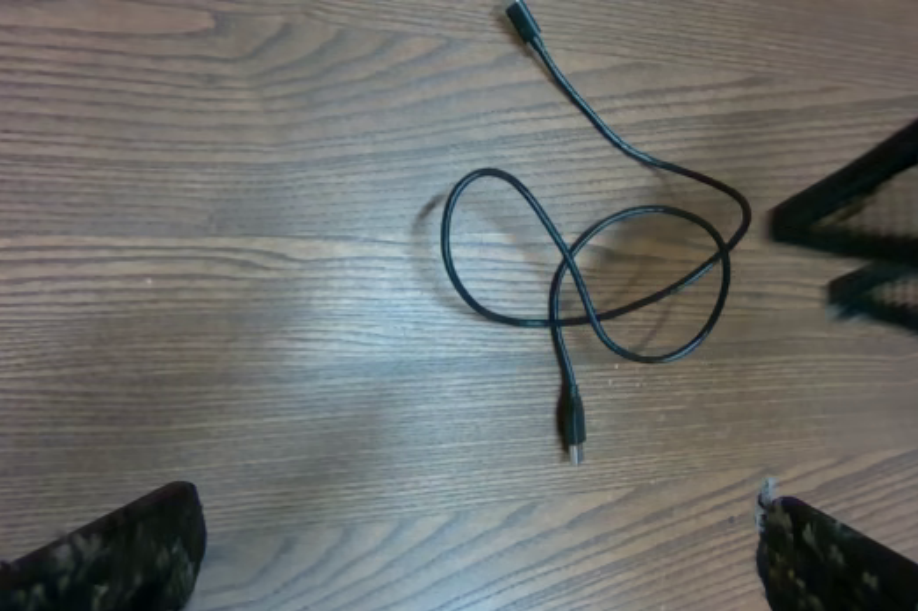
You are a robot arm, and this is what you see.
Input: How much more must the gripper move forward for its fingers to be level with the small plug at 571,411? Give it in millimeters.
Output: Looks like 221 millimeters.
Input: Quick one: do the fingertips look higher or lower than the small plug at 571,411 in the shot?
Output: In the shot, the fingertips appear lower than the small plug at 571,411.
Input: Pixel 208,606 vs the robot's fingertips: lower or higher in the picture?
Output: In the picture, pixel 208,606 appears lower than the robot's fingertips.
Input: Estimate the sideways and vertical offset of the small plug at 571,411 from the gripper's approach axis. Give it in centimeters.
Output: The gripper should go 5.1 centimeters right and 13.6 centimeters down.
